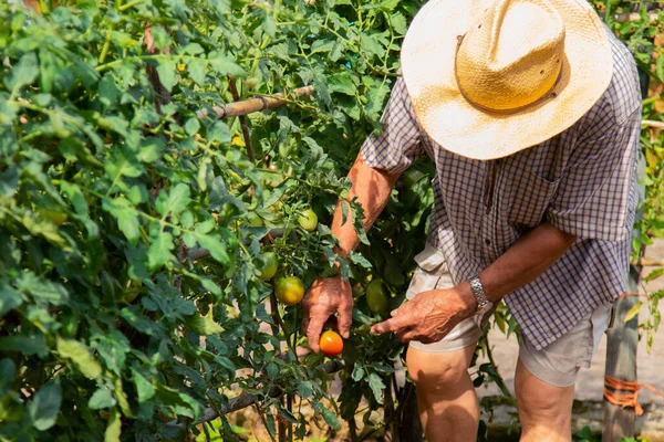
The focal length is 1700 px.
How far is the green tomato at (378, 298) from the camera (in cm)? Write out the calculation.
Endpoints: (370, 280), (381, 314)
Physical span ≈ 7.4 cm
Span in pixels = √((381 − 370)² + (314 − 280)²) = 36 px
Distance = focal length × physical span ÷ span in pixels = 1700 × 7.4 ÷ 36 = 349.4 cm
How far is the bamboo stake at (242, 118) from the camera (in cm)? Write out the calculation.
Endpoints: (230, 76), (253, 161)
Physical span ≈ 16.4 cm
Span in pixels = √((253 − 230)² + (161 − 76)²) = 88 px
Distance = focal length × physical span ÷ span in pixels = 1700 × 16.4 ÷ 88 = 316.8 cm
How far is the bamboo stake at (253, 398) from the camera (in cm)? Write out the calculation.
Endpoints: (169, 427), (343, 362)
Physical span ≈ 35.1 cm
Span in pixels = √((343 − 169)² + (427 − 362)²) = 186 px
Distance = focal length × physical span ÷ span in pixels = 1700 × 35.1 ÷ 186 = 320.8 cm
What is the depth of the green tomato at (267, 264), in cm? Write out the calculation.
Endpoints: (271, 252), (267, 281)
Physical span ≈ 5.4 cm
Span in pixels = √((271 − 267)² + (281 − 252)²) = 29 px
Distance = focal length × physical span ÷ span in pixels = 1700 × 5.4 ÷ 29 = 316.6 cm
